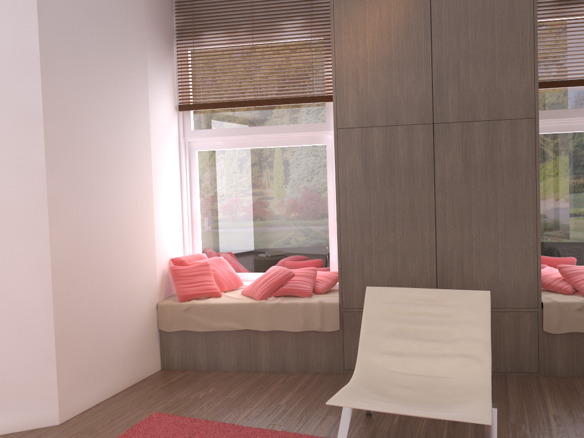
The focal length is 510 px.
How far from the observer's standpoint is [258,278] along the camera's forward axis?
4119 millimetres

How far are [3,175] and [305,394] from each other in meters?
2.29

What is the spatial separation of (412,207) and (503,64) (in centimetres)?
116

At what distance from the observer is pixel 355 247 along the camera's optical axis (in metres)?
3.69

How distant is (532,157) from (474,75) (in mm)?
698

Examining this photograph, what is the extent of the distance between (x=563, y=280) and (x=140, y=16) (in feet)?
12.3

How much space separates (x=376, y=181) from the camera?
365cm

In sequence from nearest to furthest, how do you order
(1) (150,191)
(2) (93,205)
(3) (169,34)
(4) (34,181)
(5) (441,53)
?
(4) (34,181) → (2) (93,205) → (5) (441,53) → (1) (150,191) → (3) (169,34)

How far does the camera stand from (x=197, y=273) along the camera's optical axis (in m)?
4.10

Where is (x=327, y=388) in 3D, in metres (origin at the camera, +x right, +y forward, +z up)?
(0.24, 3.45, -1.16)

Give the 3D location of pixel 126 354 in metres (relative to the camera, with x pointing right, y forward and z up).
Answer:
(-1.18, 3.59, -0.96)

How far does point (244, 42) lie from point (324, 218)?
5.45 feet

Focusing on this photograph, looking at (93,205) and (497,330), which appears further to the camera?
(497,330)

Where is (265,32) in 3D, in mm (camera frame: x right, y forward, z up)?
(-226, 4306, 1585)

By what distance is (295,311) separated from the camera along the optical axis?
3760mm

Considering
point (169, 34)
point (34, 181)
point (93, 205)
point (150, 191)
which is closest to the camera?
point (34, 181)

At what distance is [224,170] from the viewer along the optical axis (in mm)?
4556

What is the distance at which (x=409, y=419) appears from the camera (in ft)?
9.63

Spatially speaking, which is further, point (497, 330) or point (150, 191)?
point (150, 191)

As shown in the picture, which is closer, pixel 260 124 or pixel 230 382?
pixel 230 382

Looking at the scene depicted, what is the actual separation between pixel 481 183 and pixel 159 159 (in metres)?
2.45

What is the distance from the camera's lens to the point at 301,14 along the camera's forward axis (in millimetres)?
4269

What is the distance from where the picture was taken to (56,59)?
10.0 feet
